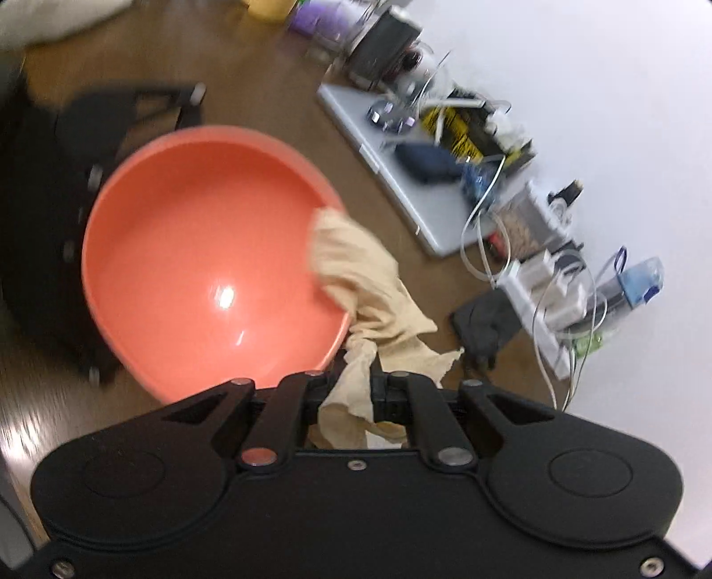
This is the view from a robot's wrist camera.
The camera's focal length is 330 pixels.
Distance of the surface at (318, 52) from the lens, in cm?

54.7 cm

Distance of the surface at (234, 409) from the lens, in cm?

7.4 cm

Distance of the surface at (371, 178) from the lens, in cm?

39.9 cm

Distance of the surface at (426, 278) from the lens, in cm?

36.5 cm

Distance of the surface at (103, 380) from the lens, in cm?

15.3 cm

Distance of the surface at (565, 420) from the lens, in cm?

6.2 cm

